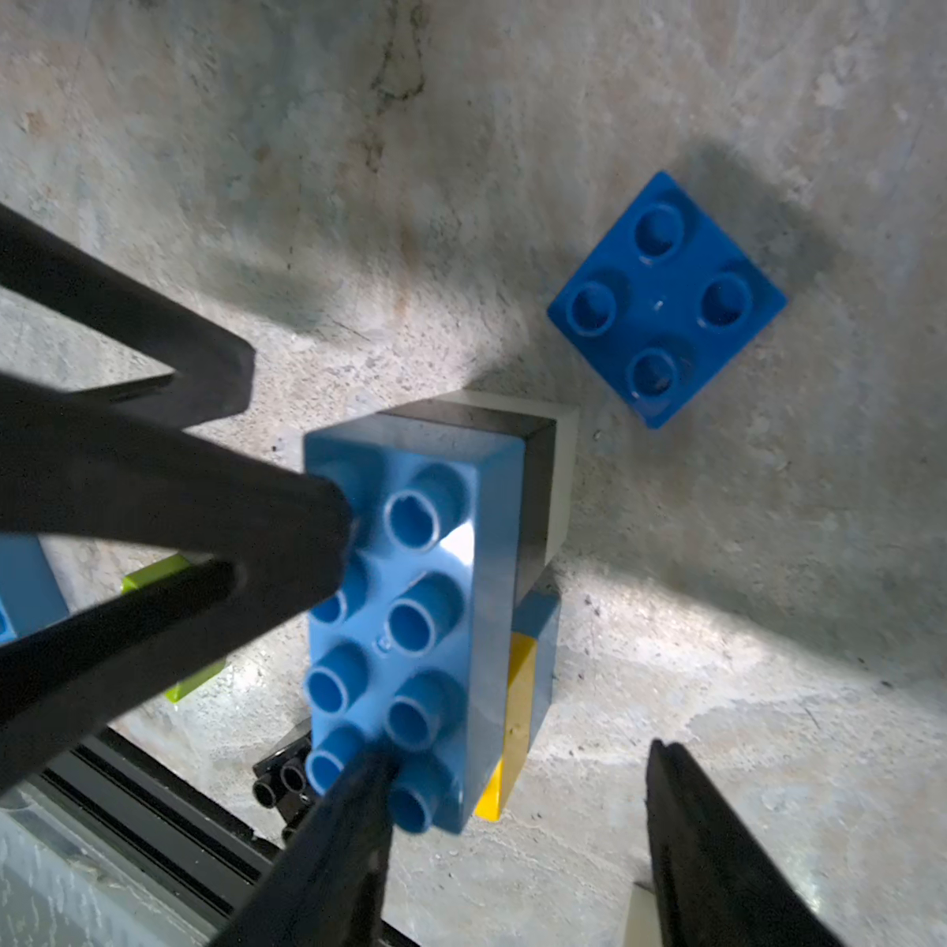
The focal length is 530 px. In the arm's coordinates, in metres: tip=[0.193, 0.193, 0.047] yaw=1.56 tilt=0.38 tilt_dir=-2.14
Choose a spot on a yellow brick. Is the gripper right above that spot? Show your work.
Yellow brick: at (524, 672)
Going straight down, the gripper lands at: (567, 641)
Gap right in the image ≈ -0.005 m
Gap up in the image ≈ 0.003 m
Image right, in the arm's axes = (cos(yaw), sin(yaw)) = (cos(1.56), sin(1.56)) = (0.011, 1.000)
Image up, in the arm's axes = (-sin(yaw), cos(yaw)) = (-1.000, 0.011)
Move = gap right × image right + gap up × image up = -0.005 × (0.011, 1.000) + 0.003 × (-1.000, 0.011) = (-0.003, -0.005) m
Goal = tip + move = (0.193, 0.193) + (-0.003, -0.005) = (0.190, 0.188) m
Distance to move = √((-0.003)² + (-0.005)²) = 0.006 m
Lined up (within 0.02 m)? 0.006 < 0.02, so yes
